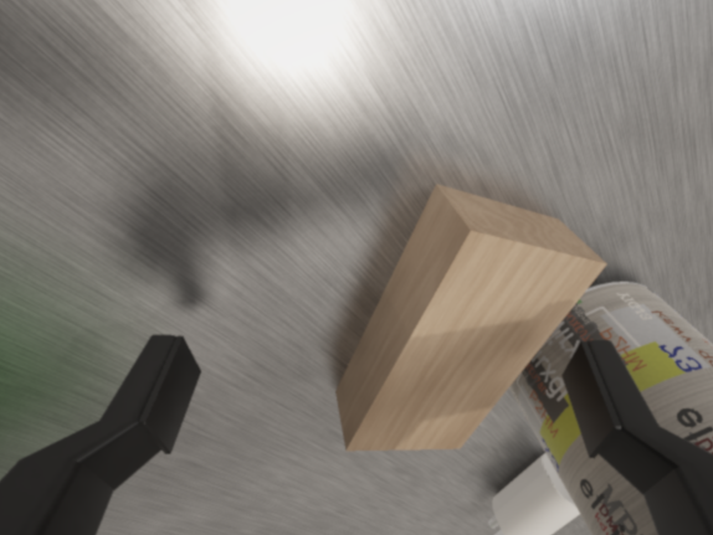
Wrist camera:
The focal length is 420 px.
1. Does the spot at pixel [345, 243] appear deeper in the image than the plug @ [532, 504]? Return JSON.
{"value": false}
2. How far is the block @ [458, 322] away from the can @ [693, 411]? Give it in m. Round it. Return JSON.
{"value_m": 0.06}
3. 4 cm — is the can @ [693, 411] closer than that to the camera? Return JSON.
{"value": false}
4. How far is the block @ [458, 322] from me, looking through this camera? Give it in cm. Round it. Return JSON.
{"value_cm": 11}
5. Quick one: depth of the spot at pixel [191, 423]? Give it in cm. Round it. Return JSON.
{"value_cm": 15}
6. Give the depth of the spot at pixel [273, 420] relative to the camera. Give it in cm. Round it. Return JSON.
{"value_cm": 16}
